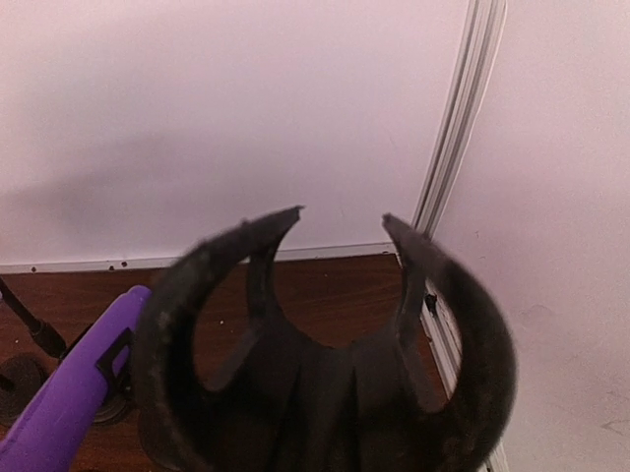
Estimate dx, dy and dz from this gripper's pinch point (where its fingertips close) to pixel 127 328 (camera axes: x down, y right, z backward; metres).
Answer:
(0.009, -0.129, -0.098)

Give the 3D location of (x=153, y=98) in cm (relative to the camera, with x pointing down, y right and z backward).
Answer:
(-15.7, -19.4, -33.4)

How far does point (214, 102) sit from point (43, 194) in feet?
1.009

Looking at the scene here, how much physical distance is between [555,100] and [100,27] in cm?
47.5

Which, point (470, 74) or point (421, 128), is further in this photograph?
point (421, 128)

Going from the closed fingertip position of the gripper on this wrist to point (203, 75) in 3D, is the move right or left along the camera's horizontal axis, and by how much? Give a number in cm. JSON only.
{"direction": "left", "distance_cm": 13.1}

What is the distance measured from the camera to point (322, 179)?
45.5 cm

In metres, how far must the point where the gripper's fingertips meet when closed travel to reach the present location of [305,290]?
0.378

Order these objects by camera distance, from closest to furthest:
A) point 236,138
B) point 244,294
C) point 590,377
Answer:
point 590,377 → point 236,138 → point 244,294

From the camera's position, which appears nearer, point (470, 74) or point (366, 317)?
point (470, 74)

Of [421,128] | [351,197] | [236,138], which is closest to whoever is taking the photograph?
[236,138]

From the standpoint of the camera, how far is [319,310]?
0.447 m

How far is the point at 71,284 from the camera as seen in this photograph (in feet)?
1.417

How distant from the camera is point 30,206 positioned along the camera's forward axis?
388 millimetres

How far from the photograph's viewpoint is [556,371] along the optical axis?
0.261 meters

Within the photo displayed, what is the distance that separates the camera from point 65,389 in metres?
0.126

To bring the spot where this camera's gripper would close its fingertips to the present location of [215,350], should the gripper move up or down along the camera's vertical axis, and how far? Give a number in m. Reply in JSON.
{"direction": "down", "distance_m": 0.092}

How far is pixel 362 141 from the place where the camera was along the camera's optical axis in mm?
423

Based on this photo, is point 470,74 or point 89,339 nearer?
point 89,339

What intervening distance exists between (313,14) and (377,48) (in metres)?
0.084

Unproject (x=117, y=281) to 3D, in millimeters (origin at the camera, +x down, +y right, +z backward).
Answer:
(74, -311, -447)

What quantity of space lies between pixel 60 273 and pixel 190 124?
0.352m

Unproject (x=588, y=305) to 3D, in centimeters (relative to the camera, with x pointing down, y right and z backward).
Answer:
(6.5, 24.2, -22.9)

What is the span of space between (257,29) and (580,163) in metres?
0.344

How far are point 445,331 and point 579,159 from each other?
0.971 feet

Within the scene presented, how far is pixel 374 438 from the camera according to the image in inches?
2.64

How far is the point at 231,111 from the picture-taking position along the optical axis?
14.45 inches
